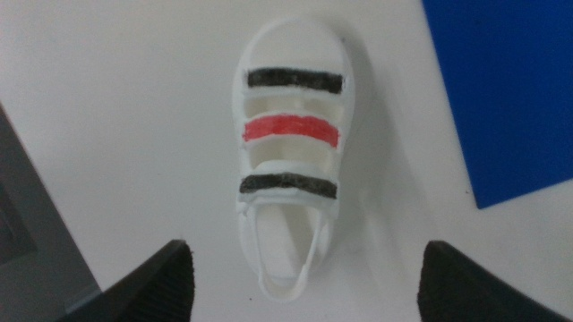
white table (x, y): <135, 134>
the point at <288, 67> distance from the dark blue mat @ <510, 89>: 0.116 meters.
